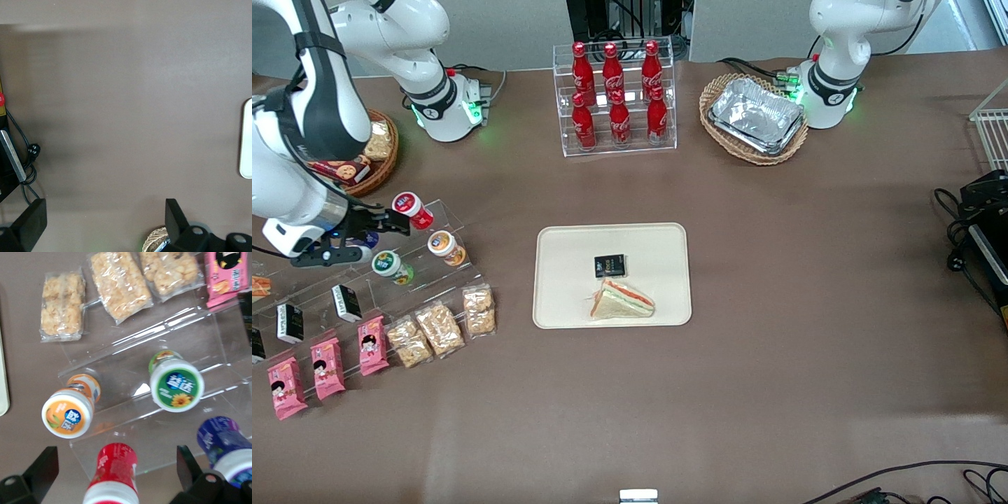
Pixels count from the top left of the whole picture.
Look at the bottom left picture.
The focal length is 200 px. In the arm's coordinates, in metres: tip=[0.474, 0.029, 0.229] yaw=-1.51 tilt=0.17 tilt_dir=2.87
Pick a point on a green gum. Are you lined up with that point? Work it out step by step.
Green gum: at (177, 384)
Spot straight below the gripper: (133, 371)
Gap right in the image ≈ 0.053 m
Gap up in the image ≈ 0.028 m, after correcting for the viewing angle (in raw pixels, the point is below the landing spot)
Image right, in the arm's axes = (cos(yaw), sin(yaw)) = (cos(-1.51), sin(-1.51)) = (0.061, -0.998)
Image up, in the arm's axes = (-sin(yaw), cos(yaw)) = (0.998, 0.061)
Move = gap right · image right + gap up · image up = 0.053 · (0.061, -0.998) + 0.028 · (0.998, 0.061) = (0.031, -0.051) m
New position = tip + move = (0.474, 0.029) + (0.031, -0.051) = (0.505, -0.022) m
Distance to move = √(0.031² + (-0.051)²) = 0.060 m
Lined up (within 0.02 m)? 0.060 ≥ 0.02, so no
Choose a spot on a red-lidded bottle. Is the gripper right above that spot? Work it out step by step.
Red-lidded bottle: at (114, 478)
Spot straight below the gripper: (133, 371)
Gap right in the image ≈ -0.010 m
Gap up in the image ≈ -0.055 m
Image right, in the arm's axes = (cos(yaw), sin(yaw)) = (cos(-1.51), sin(-1.51)) = (0.061, -0.998)
Image up, in the arm's axes = (-sin(yaw), cos(yaw)) = (0.998, 0.061)
Move = gap right · image right + gap up · image up = -0.010 · (0.061, -0.998) + (-0.055) · (0.998, 0.061) = (-0.056, 0.007) m
New position = tip + move = (0.474, 0.029) + (-0.056, 0.007) = (0.418, 0.036) m
Distance to move = √((-0.056)² + 0.007²) = 0.056 m
Lined up (within 0.02 m)? 0.056 ≥ 0.02, so no
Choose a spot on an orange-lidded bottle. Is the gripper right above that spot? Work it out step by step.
Orange-lidded bottle: at (67, 413)
Spot straight below the gripper: (133, 371)
Gap right in the image ≈ -0.064 m
Gap up in the image ≈ -0.003 m
Image right, in the arm's axes = (cos(yaw), sin(yaw)) = (cos(-1.51), sin(-1.51)) = (0.061, -0.998)
Image up, in the arm's axes = (-sin(yaw), cos(yaw)) = (0.998, 0.061)
Move = gap right · image right + gap up · image up = -0.064 · (0.061, -0.998) + (-0.003) · (0.998, 0.061) = (-0.007, 0.064) m
New position = tip + move = (0.474, 0.029) + (-0.007, 0.064) = (0.467, 0.093) m
Distance to move = √((-0.007)² + 0.064²) = 0.064 m
Lined up (within 0.02 m)? 0.064 ≥ 0.02, so no
